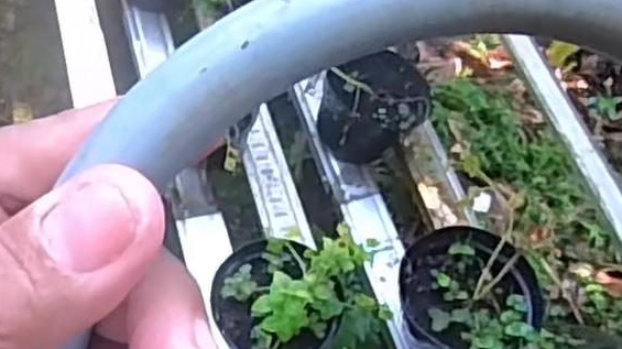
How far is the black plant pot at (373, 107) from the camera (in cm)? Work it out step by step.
Edges: (372, 54), (372, 163)
True size ≈ 17.5 cm
Size in pixels = 163 − 54 = 109 px
Focal length ≈ 770 px
Depth = focal length × true size / size in pixels = 770 × 17.5 / 109 = 123.6 cm
